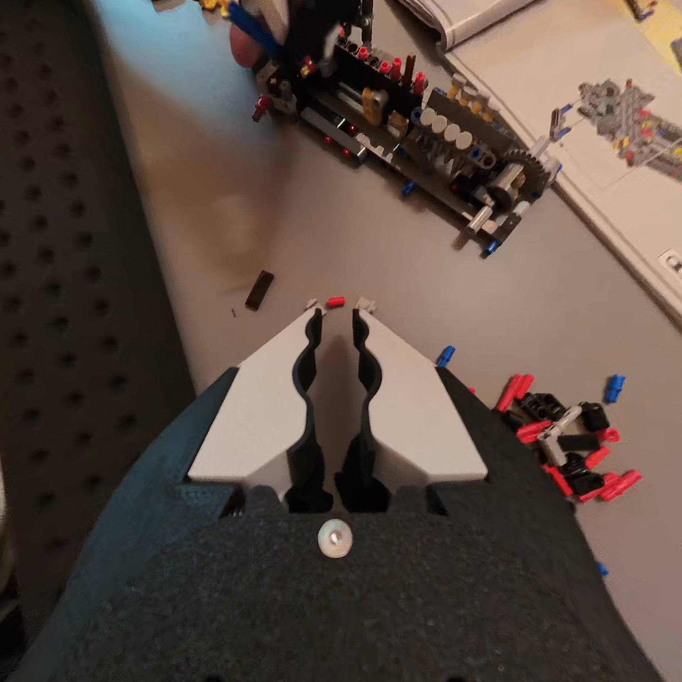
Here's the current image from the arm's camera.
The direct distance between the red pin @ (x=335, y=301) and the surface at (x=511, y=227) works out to 0.11m.
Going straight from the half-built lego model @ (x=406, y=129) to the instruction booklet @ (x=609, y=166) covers 0.13m.
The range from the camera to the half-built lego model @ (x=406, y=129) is 0.18m.
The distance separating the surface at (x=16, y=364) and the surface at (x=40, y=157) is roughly 0.13m.
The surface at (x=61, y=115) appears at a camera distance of 0.18m.
